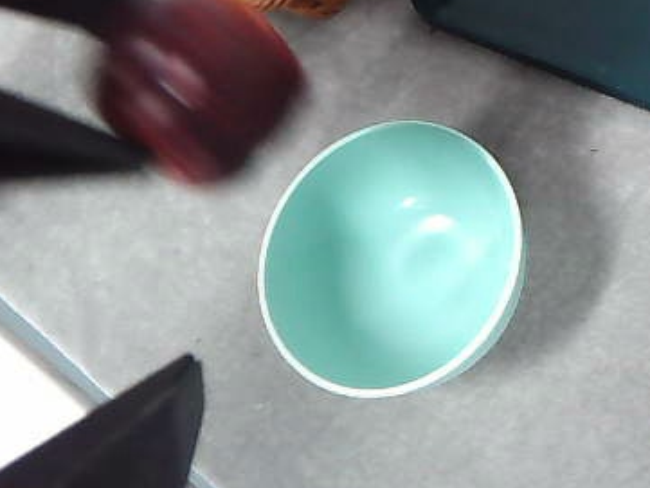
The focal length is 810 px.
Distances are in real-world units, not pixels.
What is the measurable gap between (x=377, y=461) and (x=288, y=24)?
0.840 feet

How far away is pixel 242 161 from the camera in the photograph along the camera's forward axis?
0.710 ft

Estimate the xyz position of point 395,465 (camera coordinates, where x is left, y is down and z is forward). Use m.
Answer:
(-0.032, 0.098, 0.368)

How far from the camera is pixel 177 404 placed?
116 mm

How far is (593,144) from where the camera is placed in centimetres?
36.5

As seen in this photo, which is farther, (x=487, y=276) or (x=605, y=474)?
(x=487, y=276)

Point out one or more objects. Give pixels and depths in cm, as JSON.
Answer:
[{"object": "bowl", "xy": [391, 260], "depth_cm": 39.5}, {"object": "plum", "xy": [197, 85], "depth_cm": 20.3}]

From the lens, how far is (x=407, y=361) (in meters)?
0.364

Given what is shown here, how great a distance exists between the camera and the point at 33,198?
534mm

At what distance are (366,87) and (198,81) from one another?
247 millimetres

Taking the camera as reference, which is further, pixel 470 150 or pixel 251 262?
pixel 251 262

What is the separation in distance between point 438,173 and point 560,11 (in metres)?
0.108

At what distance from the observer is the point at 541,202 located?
371 millimetres

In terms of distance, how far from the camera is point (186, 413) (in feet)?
0.393

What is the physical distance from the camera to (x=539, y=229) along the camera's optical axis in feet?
1.203

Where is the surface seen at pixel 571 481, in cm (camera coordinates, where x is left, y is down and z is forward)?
(-10.0, 9.6, 32.8)

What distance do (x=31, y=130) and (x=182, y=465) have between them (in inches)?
4.73
